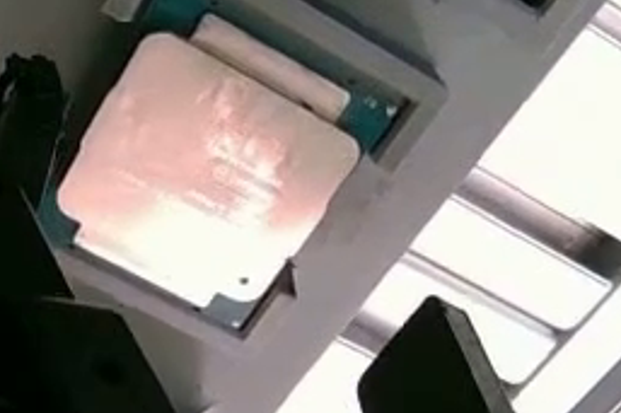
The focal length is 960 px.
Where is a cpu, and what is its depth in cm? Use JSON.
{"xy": [211, 175], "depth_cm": 16.6}
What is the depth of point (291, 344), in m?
0.20
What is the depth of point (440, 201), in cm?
18.3
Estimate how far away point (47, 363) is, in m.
0.09
